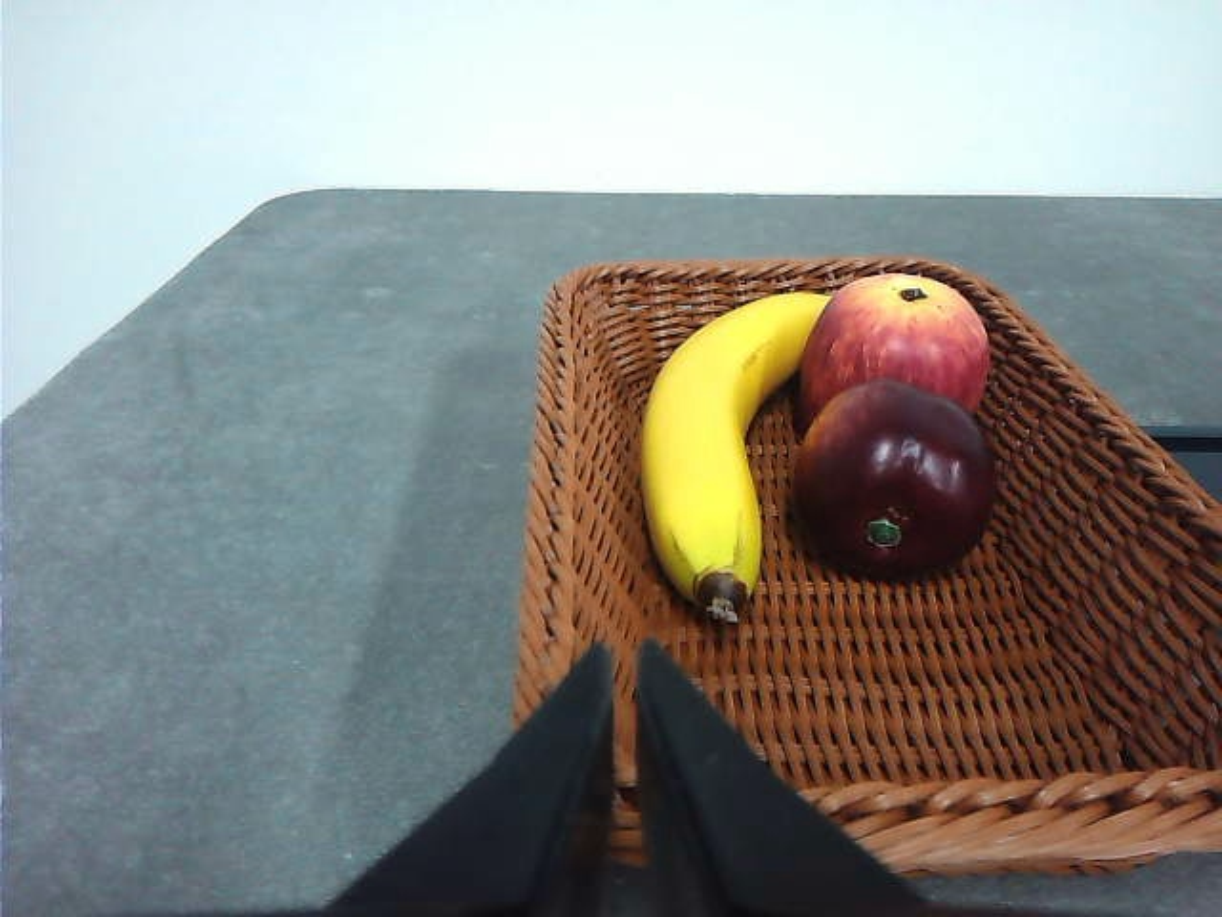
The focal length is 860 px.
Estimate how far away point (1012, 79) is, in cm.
66.3
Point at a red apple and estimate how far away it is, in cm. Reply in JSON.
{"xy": [888, 325], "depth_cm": 31.7}
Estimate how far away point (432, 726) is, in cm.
25.5
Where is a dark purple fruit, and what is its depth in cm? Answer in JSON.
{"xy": [892, 476], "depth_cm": 26.7}
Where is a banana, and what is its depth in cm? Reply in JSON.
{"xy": [707, 396], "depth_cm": 31.7}
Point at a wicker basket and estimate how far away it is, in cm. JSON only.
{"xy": [1012, 711], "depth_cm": 25.1}
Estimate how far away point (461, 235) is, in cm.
61.8
